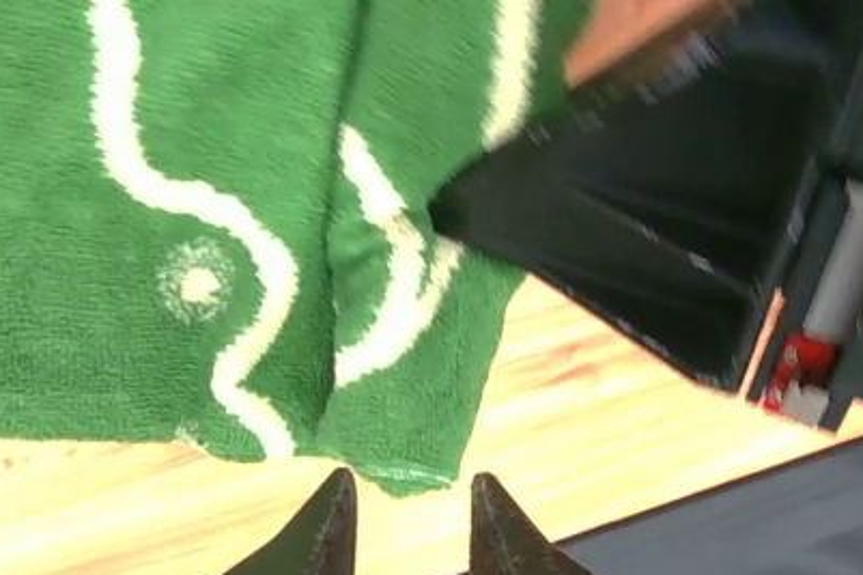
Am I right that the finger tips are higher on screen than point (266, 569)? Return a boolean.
True
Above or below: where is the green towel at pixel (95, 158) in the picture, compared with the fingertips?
Above
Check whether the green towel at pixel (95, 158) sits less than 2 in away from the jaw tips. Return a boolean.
False
